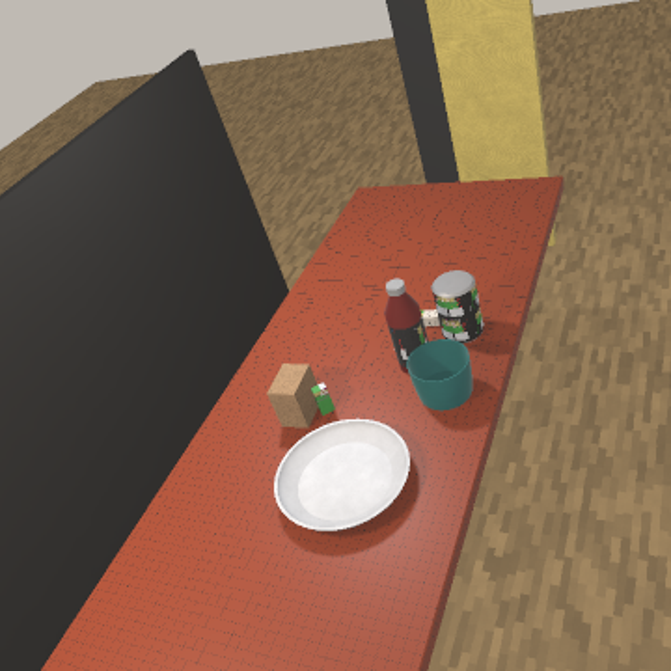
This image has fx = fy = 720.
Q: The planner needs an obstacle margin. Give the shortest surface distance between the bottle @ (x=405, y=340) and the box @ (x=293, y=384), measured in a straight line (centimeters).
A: 14.3 cm
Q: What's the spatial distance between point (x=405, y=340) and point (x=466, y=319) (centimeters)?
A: 11.9 cm
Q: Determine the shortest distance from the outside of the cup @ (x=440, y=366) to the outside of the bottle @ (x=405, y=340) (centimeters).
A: 1.5 cm
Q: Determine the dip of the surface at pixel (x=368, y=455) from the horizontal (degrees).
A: 1°
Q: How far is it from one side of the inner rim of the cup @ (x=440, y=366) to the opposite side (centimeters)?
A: 9.6 cm
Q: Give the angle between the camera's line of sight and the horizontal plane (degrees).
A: 37°
